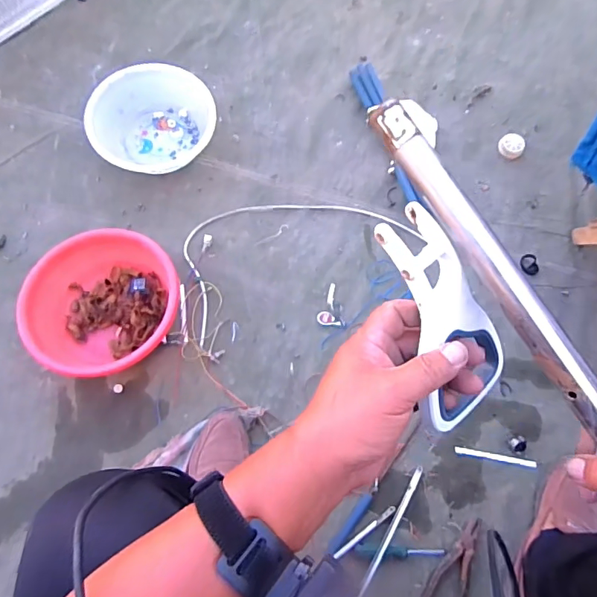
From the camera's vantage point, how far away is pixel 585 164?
684 millimetres

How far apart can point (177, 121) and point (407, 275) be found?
84.3cm

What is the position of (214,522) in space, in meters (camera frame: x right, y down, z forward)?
(-0.052, 0.138, 0.284)

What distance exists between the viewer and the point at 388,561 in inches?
28.76

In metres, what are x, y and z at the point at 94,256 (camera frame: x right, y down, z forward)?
(-0.380, -0.078, 0.866)

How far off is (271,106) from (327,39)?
0.210 meters

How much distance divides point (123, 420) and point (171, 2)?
95.1 centimetres

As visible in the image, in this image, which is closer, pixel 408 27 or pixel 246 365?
pixel 246 365

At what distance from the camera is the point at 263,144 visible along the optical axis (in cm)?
99.1

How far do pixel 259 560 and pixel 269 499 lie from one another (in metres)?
0.034

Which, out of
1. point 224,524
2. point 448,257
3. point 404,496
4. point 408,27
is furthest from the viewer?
point 408,27

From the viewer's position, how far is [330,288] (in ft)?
2.926

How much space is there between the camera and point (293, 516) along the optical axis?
11.35 inches

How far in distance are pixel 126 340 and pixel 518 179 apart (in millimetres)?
842

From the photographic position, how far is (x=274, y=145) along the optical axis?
993 millimetres

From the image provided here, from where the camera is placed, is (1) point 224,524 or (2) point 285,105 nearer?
(1) point 224,524

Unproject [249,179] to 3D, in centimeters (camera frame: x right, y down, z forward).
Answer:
(-10.0, -24.8, 96.1)

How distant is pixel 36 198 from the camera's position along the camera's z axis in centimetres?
94.4

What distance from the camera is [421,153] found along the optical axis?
0.309 metres

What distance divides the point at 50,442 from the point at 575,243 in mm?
1060

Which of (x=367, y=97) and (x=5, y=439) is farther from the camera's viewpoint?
(x=367, y=97)

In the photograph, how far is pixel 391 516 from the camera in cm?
75.4

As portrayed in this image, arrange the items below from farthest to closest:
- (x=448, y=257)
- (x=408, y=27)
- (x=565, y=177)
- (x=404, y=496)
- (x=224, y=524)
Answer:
1. (x=408, y=27)
2. (x=565, y=177)
3. (x=404, y=496)
4. (x=448, y=257)
5. (x=224, y=524)
